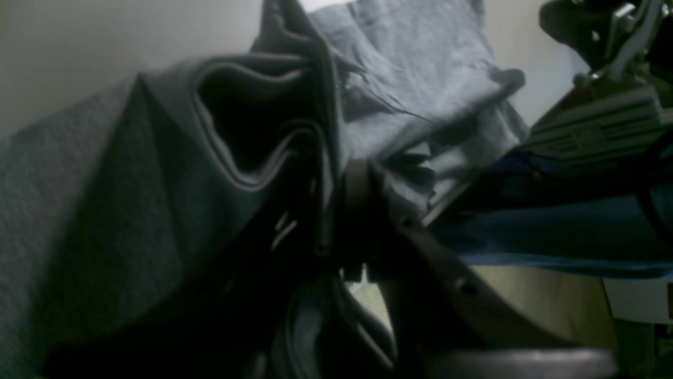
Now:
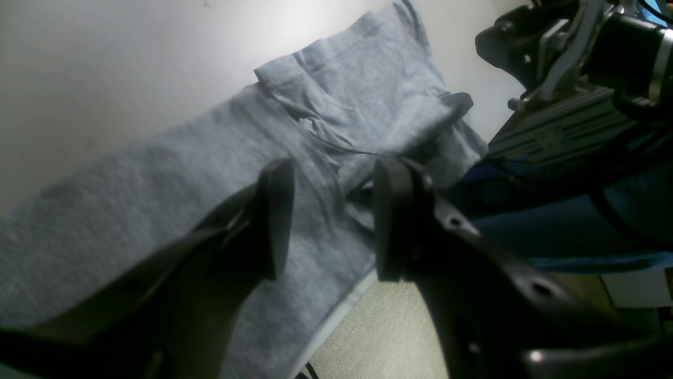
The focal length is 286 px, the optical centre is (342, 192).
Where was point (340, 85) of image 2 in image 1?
[390, 44]
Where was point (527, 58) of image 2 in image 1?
[595, 35]
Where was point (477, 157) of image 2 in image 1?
[517, 141]
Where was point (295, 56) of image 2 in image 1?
[349, 6]
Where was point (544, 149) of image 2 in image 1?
[577, 147]
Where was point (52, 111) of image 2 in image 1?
[102, 27]
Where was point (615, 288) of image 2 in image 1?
[615, 296]
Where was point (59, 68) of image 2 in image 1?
out of view
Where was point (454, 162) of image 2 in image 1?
[492, 143]
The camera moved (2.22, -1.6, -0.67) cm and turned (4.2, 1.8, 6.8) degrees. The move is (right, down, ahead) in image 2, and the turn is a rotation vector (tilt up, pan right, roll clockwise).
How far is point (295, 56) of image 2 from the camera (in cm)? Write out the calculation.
Match in image 1: (349, 6)
Lens distortion: small
Corrected for the turn = (349, 6) rotated by (-4.2, -1.8, -6.8) degrees = (320, 35)
Disparity in x = 320 - 295 = 25 px
Pixels from centre = 320 - 342 = -22 px
Depth = (focal length · move right - pixels from centre · move ahead) / disparity = (286 · 2.22 - (-22) · (-0.67)) / 25 = (634.92 - 14.74) / 25 = 620.18 / 25 = 24.8 cm
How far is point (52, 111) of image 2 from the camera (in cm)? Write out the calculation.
Match in image 1: (102, 27)
Lens distortion: small
Corrected for the turn = (102, 27) rotated by (-4.2, -1.8, -6.8) degrees = (78, 79)
Disparity in y = 79 - 111 = -32 px
Pixels from centre = 79 - 192 = -113 px
Depth = (focal length · move down - pixels from centre · move ahead) / disparity = (286 · (-1.6) - (-113) · (-0.67)) / (-32) = (-457.6 - 75.71) / (-32) = -533.31 / (-32) = 16.7 cm
